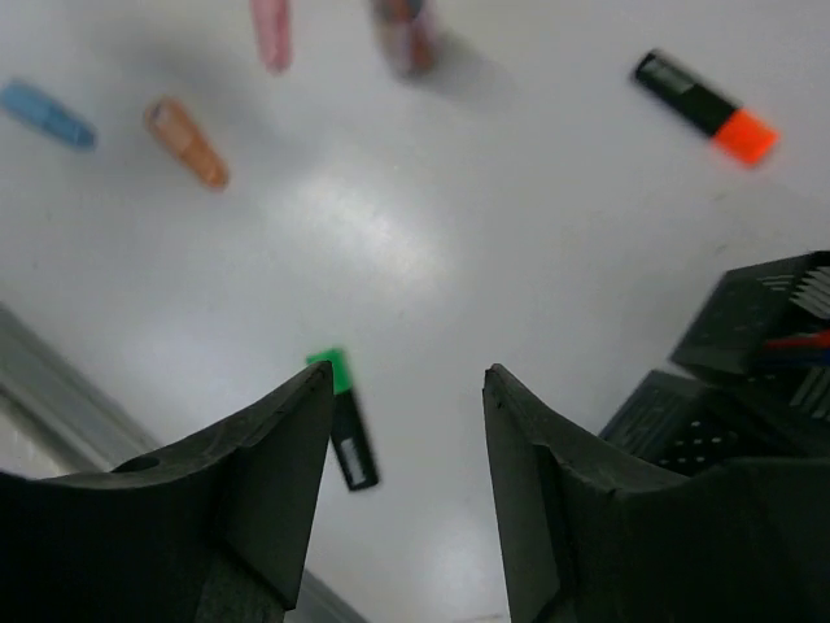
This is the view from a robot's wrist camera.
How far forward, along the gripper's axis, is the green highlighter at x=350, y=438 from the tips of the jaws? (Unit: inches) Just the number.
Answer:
3.3
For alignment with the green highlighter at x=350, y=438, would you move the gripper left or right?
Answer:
left
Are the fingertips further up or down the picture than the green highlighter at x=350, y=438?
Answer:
up
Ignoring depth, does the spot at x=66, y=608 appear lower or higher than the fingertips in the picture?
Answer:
lower
